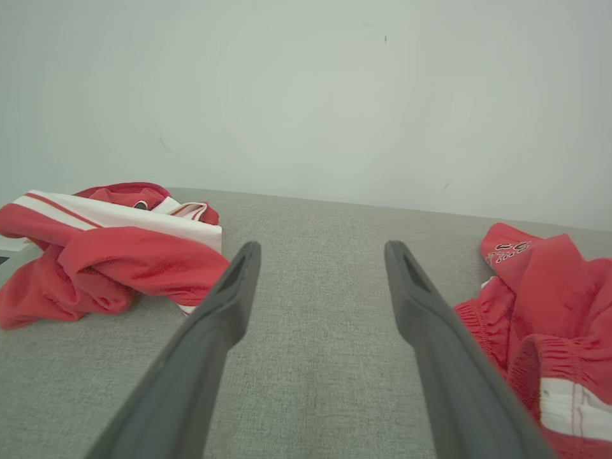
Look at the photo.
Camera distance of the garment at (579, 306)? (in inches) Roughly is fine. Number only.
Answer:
8
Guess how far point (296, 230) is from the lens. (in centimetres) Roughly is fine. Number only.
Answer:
38
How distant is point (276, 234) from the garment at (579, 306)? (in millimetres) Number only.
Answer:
286
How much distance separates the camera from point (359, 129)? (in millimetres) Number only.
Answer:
600
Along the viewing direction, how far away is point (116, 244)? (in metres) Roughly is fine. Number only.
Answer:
0.22
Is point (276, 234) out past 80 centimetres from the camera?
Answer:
No.
